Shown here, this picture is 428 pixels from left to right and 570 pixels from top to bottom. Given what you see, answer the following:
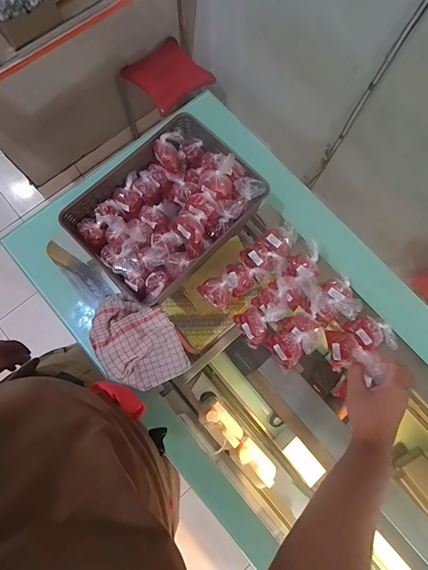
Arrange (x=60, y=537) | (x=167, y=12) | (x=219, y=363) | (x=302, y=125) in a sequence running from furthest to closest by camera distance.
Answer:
1. (x=167, y=12)
2. (x=302, y=125)
3. (x=219, y=363)
4. (x=60, y=537)

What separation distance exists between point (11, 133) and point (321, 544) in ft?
5.26

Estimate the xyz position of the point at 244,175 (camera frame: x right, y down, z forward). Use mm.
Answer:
(61, -221, 607)

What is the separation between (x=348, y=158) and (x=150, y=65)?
34.21 inches

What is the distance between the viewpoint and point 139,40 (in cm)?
129.3

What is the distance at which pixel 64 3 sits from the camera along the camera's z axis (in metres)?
0.94

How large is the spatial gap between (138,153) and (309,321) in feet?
1.56

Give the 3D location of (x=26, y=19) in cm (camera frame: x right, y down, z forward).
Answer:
(-53.4, -75.7, 86.2)

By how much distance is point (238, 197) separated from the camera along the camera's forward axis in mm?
615

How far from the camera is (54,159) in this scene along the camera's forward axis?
4.750ft

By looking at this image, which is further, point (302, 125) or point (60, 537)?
point (302, 125)

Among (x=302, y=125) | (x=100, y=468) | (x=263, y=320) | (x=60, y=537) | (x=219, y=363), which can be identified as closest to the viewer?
(x=60, y=537)

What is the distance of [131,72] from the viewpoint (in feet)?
4.01

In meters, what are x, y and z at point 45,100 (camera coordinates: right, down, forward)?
(-0.668, -0.734, 1.199)

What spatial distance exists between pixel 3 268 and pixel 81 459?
150.6 cm

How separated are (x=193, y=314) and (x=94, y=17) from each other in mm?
1030

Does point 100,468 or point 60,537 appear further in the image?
point 100,468

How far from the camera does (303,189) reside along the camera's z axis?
102.1cm

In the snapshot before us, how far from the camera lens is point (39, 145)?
1.35 m

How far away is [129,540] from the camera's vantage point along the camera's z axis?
24.9cm

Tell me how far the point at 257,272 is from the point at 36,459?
442 mm

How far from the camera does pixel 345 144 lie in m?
1.06
